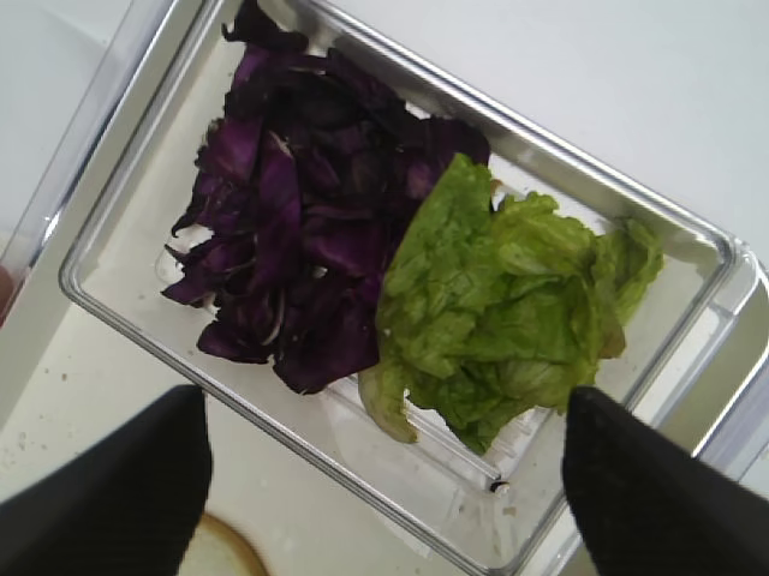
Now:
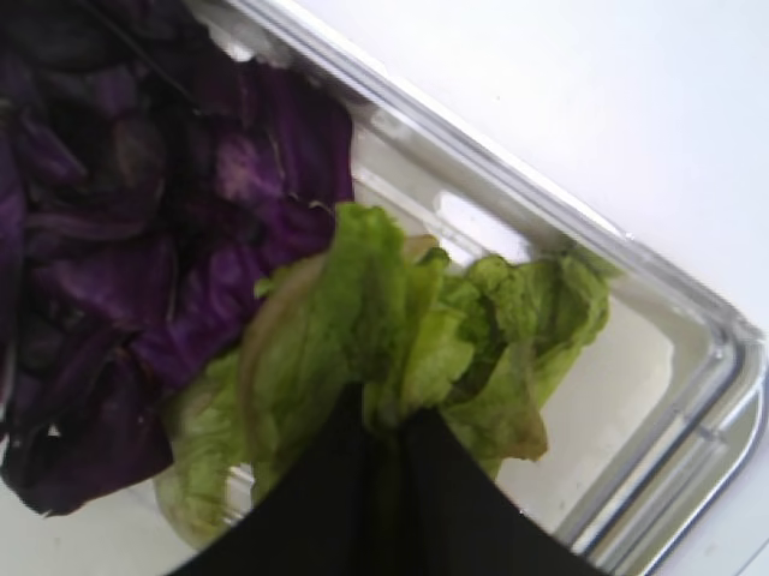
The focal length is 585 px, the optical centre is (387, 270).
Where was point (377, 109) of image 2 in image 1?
[507, 138]
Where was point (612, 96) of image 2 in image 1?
[657, 127]
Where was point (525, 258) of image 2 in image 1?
[605, 231]
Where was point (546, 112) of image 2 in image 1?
[613, 139]
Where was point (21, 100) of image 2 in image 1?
[303, 145]
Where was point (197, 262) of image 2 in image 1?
[396, 235]
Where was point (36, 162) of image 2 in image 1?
[314, 177]
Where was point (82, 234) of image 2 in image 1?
[337, 216]
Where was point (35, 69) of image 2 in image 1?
[310, 129]
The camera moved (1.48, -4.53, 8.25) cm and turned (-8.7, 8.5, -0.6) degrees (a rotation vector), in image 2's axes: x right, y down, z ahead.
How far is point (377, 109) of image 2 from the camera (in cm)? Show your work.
Same point in image 1: (507, 138)
Lens distortion: small
Corrected for the turn = (507, 138) rotated by (8.7, -8.5, 0.6) degrees = (424, 45)
Shift in y = 45 - 109 = -64 px
Pixels from centre = 45 - 270 = -225 px
Depth = (focal length * move down - pixels from centre * move ahead) / shift = (585 * (-4.53) - (-225) * 8.25) / (-64) = (-2650.05 - (-1856.25)) / (-64) = -793.8 / (-64) = 12.4 cm
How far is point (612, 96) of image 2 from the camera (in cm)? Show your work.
Same point in image 1: (657, 127)
Lens distortion: small
Corrected for the turn = (657, 127) rotated by (8.7, -8.5, 0.6) degrees = (570, 42)
Shift in y = 42 - 96 = -54 px
Pixels from centre = 42 - 270 = -228 px
Depth = (focal length * move down - pixels from centre * move ahead) / shift = (585 * (-4.53) - (-228) * 8.25) / (-54) = (-2650.05 - (-1881)) / (-54) = -769.05 / (-54) = 14.2 cm
